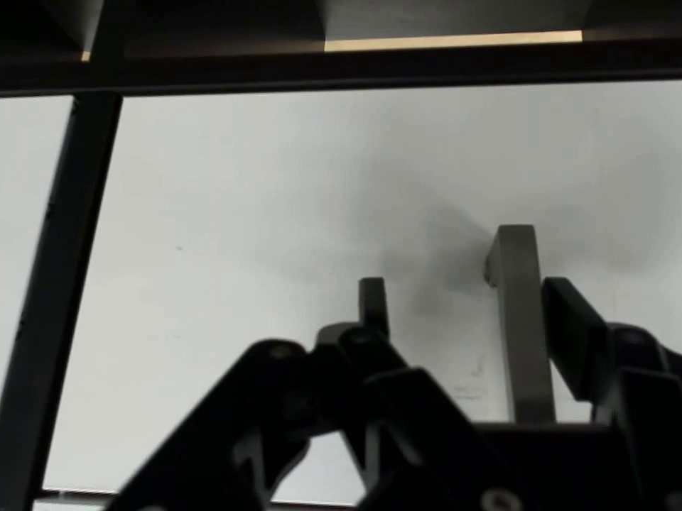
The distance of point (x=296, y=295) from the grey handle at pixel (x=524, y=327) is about 3.3 inches.
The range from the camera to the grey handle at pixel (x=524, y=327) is 6.1 inches.
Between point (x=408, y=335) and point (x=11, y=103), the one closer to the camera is point (x=408, y=335).
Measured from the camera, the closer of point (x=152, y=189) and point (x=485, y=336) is point (x=485, y=336).
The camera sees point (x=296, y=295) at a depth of 7.8 inches.
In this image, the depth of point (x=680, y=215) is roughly 7.4 inches.
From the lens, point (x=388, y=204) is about 8.1 inches away.
